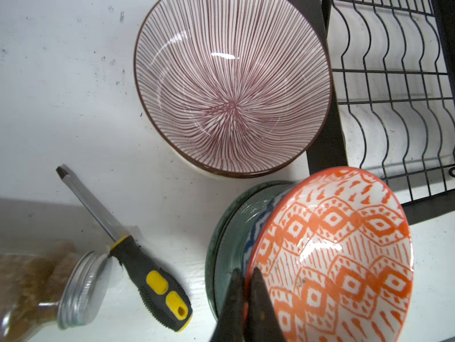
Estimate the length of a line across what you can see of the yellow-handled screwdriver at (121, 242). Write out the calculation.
Physical size ~ 15.8 cm
Opposite edges: (61, 165), (186, 325)
Size in pixels = sqrt((186 - 61)**2 + (325 - 165)**2) = 203 px
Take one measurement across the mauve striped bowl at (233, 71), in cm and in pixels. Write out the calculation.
Physical size ~ 11.2 cm
Opposite edges: (137, 88), (331, 88)
Size in pixels = 331 - 137 = 194 px
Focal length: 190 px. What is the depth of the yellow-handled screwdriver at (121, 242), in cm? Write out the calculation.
Depth = focal length * physical size / size in pixels = 190 * 15.8 / 203 = 14.8 cm
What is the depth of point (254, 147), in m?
0.14
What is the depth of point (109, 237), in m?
0.16
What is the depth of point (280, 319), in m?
0.12
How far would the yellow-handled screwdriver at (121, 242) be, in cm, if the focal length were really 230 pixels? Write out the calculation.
Depth = focal length * physical size / size in pixels = 230 * 15.8 / 203 = 17.9 cm
